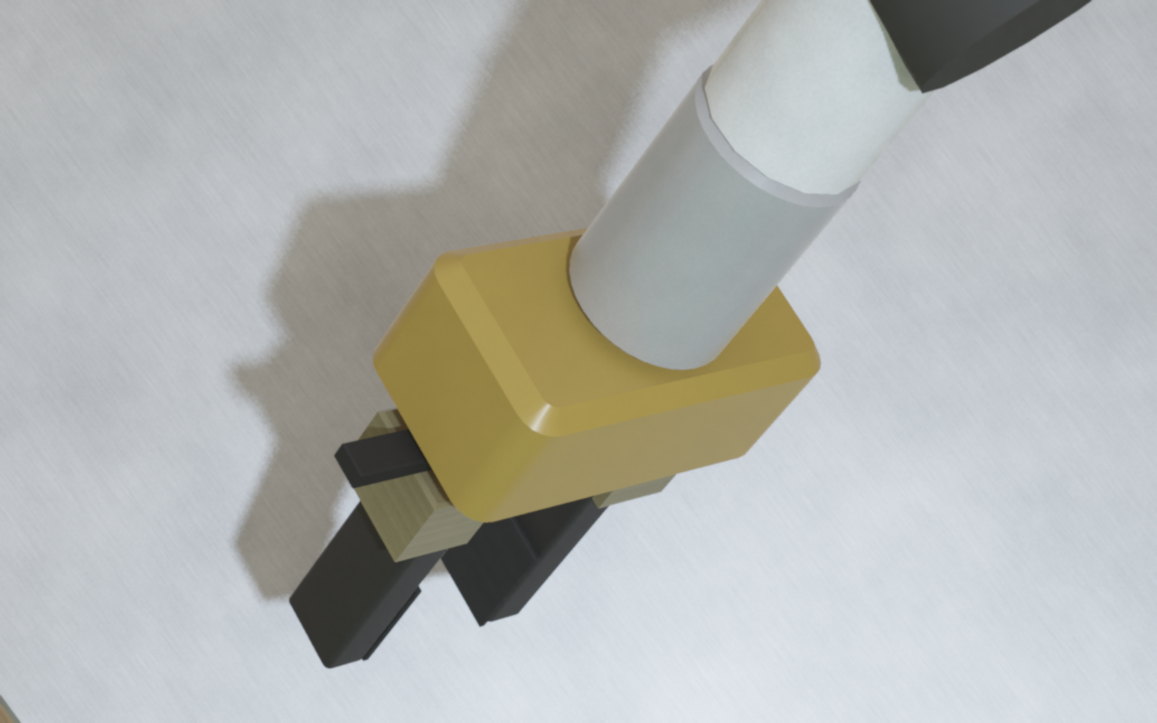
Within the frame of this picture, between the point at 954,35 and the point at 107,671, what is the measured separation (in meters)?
0.412

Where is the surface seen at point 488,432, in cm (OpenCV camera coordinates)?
(-2.1, 1.6, 59.9)

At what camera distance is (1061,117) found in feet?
2.826

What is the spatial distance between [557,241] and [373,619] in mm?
120

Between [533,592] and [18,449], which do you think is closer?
[533,592]

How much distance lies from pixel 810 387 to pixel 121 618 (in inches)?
9.17

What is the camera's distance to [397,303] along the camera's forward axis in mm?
840

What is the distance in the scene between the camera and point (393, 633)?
2.707ft

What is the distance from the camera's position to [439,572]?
0.829 metres

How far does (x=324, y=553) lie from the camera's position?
683 mm

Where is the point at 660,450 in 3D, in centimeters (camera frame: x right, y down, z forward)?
(2.0, 2.2, 63.4)

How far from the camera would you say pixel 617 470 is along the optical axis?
2.069 feet

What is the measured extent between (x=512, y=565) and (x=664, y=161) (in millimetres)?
168

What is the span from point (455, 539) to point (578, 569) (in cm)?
18.5

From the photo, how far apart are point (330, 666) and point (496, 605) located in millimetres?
54

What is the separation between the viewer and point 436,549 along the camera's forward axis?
2.129 ft

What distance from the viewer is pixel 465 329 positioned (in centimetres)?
59.9

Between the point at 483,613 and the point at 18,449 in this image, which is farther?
the point at 18,449

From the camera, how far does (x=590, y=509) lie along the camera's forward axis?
69.2 cm

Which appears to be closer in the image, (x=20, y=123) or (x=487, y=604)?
(x=487, y=604)

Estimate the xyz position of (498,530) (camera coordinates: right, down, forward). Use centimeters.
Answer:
(-2.2, 4.7, 71.4)
